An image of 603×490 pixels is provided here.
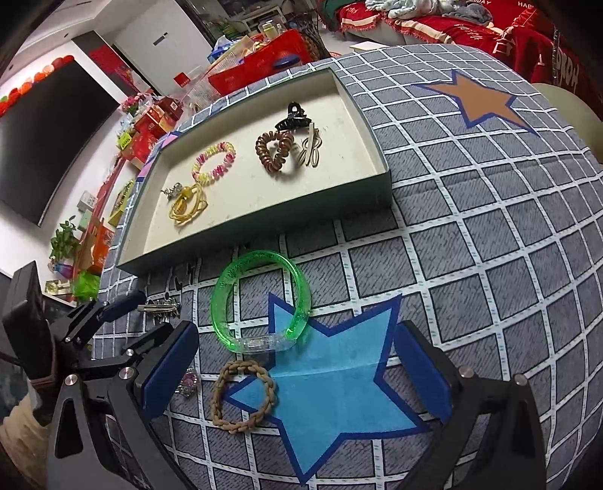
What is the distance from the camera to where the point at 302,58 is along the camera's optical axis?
54.0 cm

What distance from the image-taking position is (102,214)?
1378 mm

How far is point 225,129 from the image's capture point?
286 mm

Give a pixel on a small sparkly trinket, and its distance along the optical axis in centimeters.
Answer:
(189,381), 15.3 centimeters

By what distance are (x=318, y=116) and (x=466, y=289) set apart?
0.226 m

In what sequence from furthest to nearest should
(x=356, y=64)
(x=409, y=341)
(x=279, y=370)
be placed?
(x=356, y=64) > (x=279, y=370) > (x=409, y=341)

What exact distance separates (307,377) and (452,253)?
0.121m

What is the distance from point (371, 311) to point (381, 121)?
0.605 ft

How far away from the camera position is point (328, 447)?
0.106m

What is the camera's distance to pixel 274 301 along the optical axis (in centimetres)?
16.1

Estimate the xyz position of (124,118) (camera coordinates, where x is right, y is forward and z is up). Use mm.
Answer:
(-2143, 1910, 1755)

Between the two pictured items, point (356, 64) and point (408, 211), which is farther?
point (356, 64)

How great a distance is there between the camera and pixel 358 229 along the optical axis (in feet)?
0.511

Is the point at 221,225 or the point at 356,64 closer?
the point at 221,225

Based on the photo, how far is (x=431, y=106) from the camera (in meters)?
0.179

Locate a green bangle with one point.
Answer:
[260,298]

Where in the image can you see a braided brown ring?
[243, 392]

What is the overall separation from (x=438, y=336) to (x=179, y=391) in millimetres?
197

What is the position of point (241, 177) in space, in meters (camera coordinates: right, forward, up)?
(-0.056, 0.225, 0.083)

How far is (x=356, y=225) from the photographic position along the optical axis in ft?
0.518
